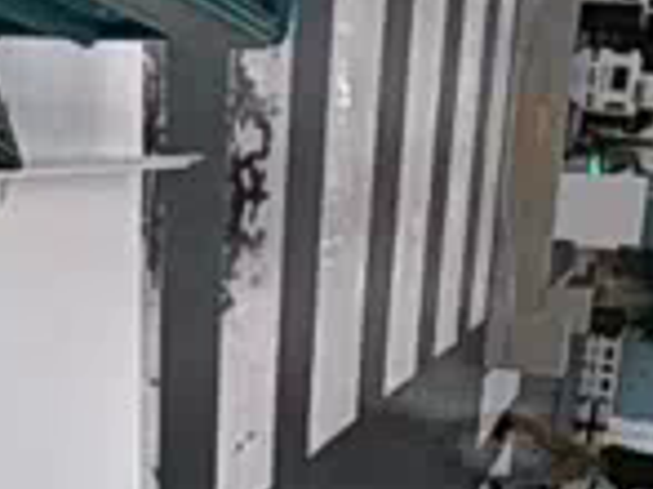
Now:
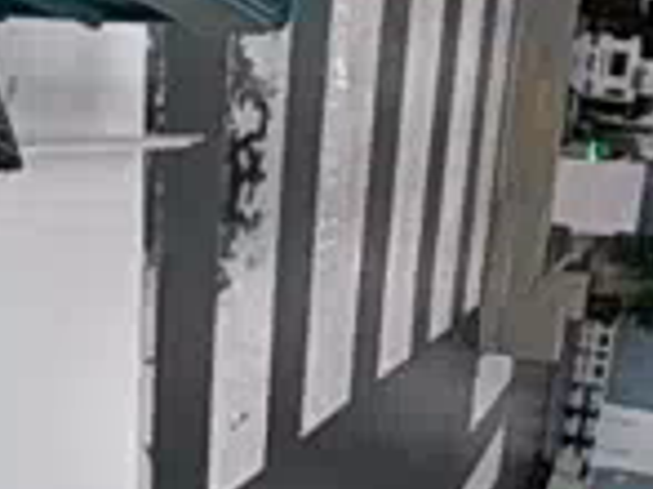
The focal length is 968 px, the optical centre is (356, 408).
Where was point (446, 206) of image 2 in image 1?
[450, 222]
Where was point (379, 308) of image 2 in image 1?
[385, 326]
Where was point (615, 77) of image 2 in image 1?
[616, 91]
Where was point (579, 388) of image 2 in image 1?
[586, 402]
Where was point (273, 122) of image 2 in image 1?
[275, 141]
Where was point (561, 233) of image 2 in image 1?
[565, 248]
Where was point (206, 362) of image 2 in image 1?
[211, 382]
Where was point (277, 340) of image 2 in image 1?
[282, 359]
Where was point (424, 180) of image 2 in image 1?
[427, 196]
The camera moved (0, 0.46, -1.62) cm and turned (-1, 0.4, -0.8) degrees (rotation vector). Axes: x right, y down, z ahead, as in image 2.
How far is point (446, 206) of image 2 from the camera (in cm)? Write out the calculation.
Match in image 1: (450, 222)
Lens distortion: small
Corrected for the turn = (450, 222) rotated by (1, -0.4, 0.8) degrees = (446, 206)
Shift in x = 446 - 446 = 0 px, too small to triangulate
Depth by eye ~ 498.2 cm
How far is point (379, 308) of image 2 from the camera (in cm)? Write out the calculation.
Match in image 1: (385, 326)
Lens distortion: small
Corrected for the turn = (385, 326) rotated by (1, -0.4, 0.8) degrees = (380, 309)
Shift in x = 380 - 379 = 1 px, too small to triangulate
Depth by eye ~ 411.5 cm
